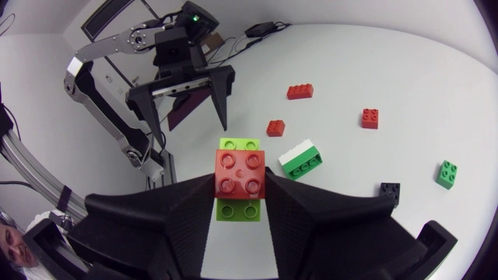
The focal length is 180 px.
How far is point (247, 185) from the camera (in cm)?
10.7
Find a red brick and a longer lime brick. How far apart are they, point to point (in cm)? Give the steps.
Red brick: pixel (240, 174), depth ≈ 11.1 cm
Longer lime brick: pixel (239, 144), depth ≈ 13.9 cm
Difference in the image plane ≈ 1.8 cm
Depth difference = 13.9 − 11.1 = 2.8 cm
Distance = √(difference in the image plane² + depth difference²) = √(1.8² + 2.8²) = 3.3 cm
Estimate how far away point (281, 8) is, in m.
0.830
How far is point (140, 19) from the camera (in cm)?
192.5
